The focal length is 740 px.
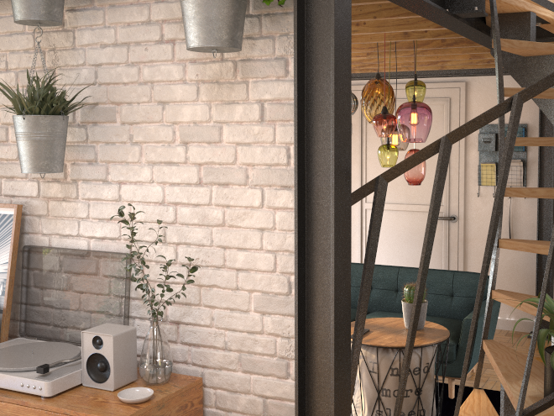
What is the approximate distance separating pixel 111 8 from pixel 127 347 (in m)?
1.20

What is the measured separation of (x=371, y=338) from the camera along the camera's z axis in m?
4.40

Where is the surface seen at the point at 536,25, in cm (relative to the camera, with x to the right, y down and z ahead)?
(150, -105, 419)

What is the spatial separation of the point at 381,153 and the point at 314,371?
2.36 metres

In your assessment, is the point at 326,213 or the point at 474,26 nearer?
the point at 326,213

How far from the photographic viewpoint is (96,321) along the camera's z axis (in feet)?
9.33

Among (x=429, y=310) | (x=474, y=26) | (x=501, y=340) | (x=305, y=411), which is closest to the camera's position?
(x=305, y=411)

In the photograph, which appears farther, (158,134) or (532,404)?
(158,134)

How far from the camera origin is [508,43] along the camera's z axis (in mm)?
3367

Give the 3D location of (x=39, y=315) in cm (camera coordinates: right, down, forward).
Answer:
(-92, 42, 298)

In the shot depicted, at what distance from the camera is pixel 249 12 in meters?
2.46

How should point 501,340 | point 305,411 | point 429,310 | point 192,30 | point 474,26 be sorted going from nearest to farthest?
1. point 192,30
2. point 305,411
3. point 474,26
4. point 429,310
5. point 501,340

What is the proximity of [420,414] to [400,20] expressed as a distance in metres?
2.26

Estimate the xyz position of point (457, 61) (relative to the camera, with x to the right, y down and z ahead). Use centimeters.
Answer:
(147, -119, 593)

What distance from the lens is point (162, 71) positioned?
2639mm

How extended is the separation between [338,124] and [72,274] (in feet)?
4.13

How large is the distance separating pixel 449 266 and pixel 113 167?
15.9 ft

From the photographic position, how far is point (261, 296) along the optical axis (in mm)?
2525

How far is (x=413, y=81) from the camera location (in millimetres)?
4562

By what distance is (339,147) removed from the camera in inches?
89.7

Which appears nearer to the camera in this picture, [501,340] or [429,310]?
[429,310]

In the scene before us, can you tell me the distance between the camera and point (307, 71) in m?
2.33

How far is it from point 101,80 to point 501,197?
1494mm
